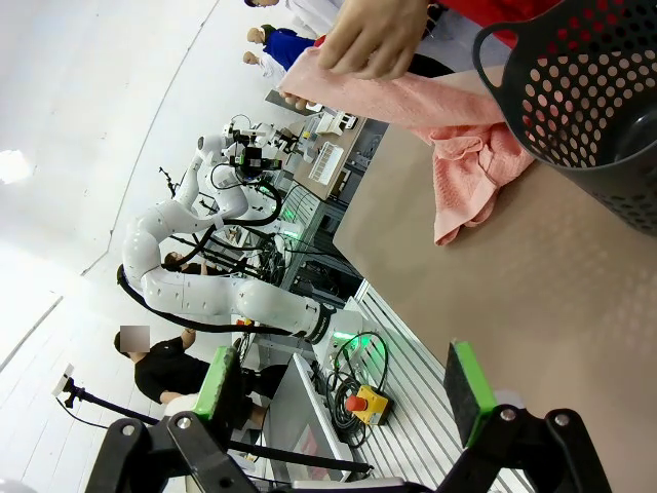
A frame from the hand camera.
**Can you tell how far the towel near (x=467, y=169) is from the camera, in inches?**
Approximately 24.5 inches.

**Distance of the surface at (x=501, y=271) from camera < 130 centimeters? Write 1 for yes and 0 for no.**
1

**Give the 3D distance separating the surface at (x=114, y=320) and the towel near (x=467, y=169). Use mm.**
Approximately 4057 millimeters.

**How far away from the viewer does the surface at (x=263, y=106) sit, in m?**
Approximately 4.005 meters.

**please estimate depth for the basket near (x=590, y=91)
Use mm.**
Approximately 345 millimeters.

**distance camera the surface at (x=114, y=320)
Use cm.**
Approximately 358.5 centimeters.

